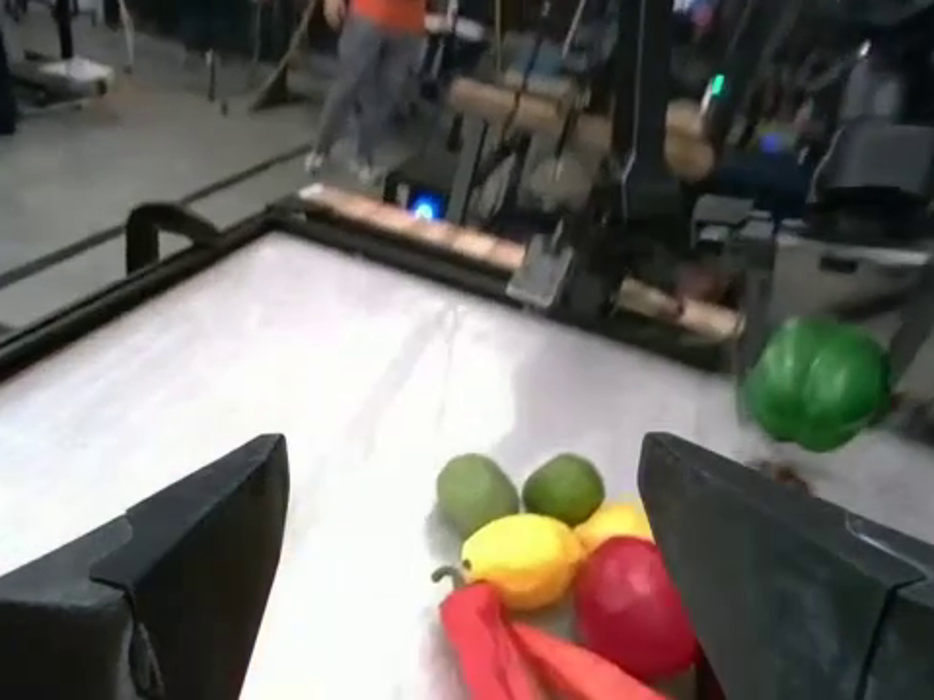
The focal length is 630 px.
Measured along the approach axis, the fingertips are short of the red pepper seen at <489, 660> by 0.13 m.
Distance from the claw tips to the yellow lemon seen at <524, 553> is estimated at 0.24 m.
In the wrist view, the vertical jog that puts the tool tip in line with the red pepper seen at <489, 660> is 0.17 m down.
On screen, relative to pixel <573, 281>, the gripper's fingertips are lower.
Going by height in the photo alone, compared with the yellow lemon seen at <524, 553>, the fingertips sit higher.
